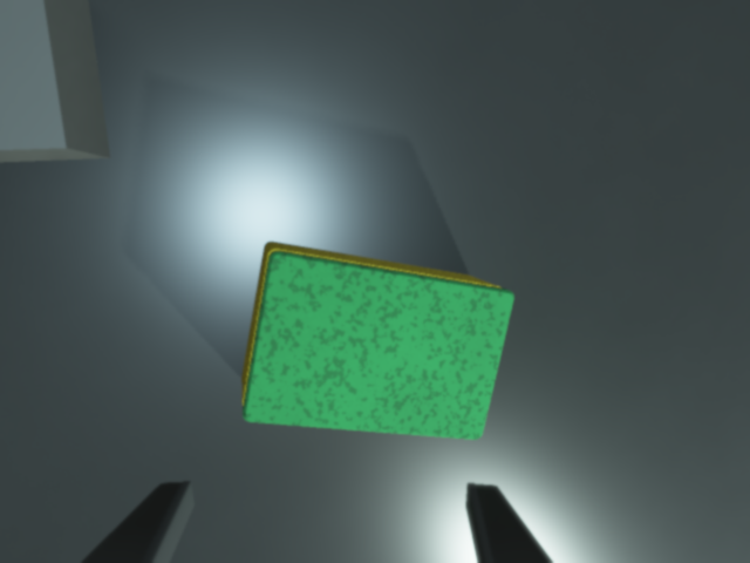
How far does the hand need to go straight ahead to be even with the sponge at (372, 345)? In cm, please. Digits only.
7.7

What forward advance puts the fingertips level with point (268, 169)? In cm, please. Digits only.
11.6

How do I reposition the tool tip sideways and up or down so it's aimed at point (614, 93)? In cm, please.
right 11.1 / up 7.1

How far does the arm still need to advance before the fingertips are even with point (614, 93)? In cm, please. Digits only.
16.0

Along the hand's own axes, what displacement gets it to point (599, 167)? In cm, please.
right 10.6 / up 4.1 / forward 15.3

